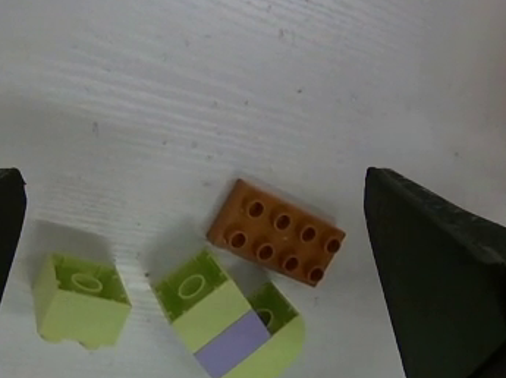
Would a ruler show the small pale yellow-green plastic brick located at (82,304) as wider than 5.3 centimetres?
No

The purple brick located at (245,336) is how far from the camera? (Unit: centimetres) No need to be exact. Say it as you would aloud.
Twenty-five centimetres

